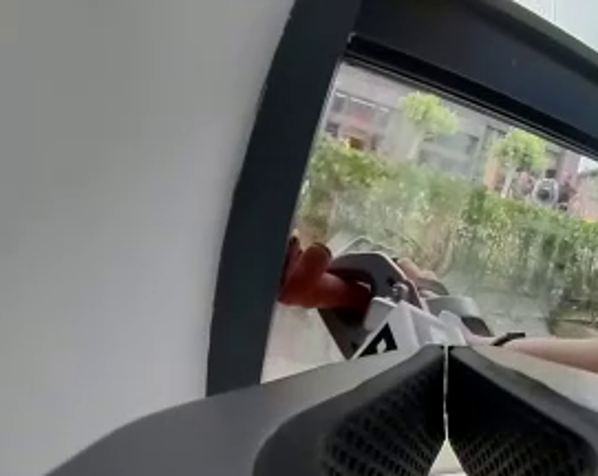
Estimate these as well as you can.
(1) is the spot at pixel (400,58) nearer to camera compared to the spot at pixel (159,155)
Solution: No
(2) between the spot at pixel (210,76) and the spot at pixel (173,369) which is further from camera
Solution: The spot at pixel (173,369)
(3) I need to know which is nearer the camera, the spot at pixel (312,122) or the spot at pixel (248,296).
Solution: The spot at pixel (312,122)
(4) From where this photo was taken, how far away is the spot at pixel (252,36)?
Solution: 21.7cm
(5) Measure the spot at pixel (312,122) to the spot at pixel (252,36), straight line.
Solution: 7.4cm
